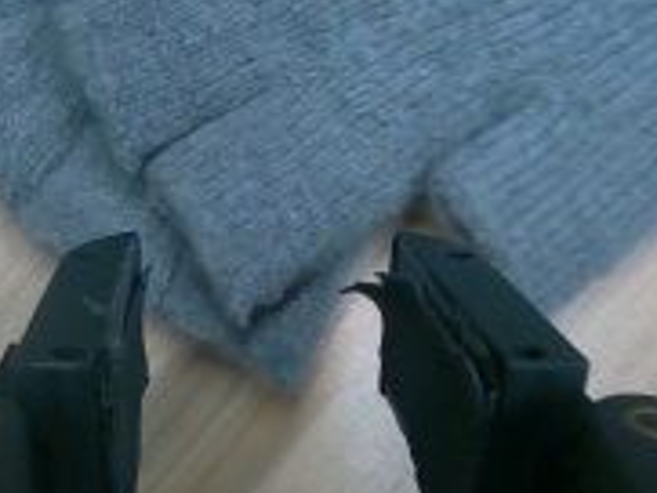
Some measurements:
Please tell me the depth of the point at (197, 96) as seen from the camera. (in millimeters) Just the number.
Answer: 119
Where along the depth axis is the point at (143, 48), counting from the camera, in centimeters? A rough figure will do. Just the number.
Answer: 12
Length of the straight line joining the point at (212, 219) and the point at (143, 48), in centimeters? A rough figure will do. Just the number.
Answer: 3
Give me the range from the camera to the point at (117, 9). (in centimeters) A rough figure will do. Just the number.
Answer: 12
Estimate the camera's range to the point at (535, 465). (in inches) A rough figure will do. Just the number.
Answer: 3
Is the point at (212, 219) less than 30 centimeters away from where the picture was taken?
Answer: Yes.
